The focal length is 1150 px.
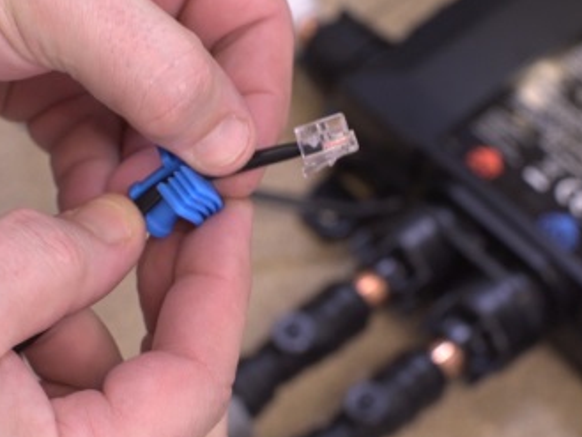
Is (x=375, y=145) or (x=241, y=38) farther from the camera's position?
(x=375, y=145)

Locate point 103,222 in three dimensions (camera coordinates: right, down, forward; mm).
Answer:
(-70, 1, 432)

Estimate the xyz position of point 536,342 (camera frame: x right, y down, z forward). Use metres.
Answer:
(0.14, 0.07, 0.66)

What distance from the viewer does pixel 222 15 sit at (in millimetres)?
520

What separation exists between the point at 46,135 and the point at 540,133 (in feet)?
0.93

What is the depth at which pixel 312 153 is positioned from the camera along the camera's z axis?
0.45 metres

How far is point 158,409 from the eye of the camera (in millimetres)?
400

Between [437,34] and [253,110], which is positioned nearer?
[253,110]

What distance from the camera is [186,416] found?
0.41 meters

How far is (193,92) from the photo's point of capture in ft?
1.40

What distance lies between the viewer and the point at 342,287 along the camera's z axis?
2.10 ft

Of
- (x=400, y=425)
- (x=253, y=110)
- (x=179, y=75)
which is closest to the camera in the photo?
(x=179, y=75)

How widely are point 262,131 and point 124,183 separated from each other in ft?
0.22

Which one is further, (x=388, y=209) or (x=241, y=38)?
(x=388, y=209)

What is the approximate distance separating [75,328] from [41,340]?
0.6 inches

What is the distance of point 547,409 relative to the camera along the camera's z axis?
672 millimetres

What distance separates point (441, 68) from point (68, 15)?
1.01 ft

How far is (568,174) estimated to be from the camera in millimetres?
657

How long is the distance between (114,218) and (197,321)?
0.05 metres

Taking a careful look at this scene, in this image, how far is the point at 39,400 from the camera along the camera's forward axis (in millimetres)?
389

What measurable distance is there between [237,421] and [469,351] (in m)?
0.14

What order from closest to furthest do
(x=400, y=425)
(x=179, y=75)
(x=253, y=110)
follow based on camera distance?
(x=179, y=75), (x=253, y=110), (x=400, y=425)

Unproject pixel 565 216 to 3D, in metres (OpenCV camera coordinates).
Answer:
(0.15, 0.00, 0.64)
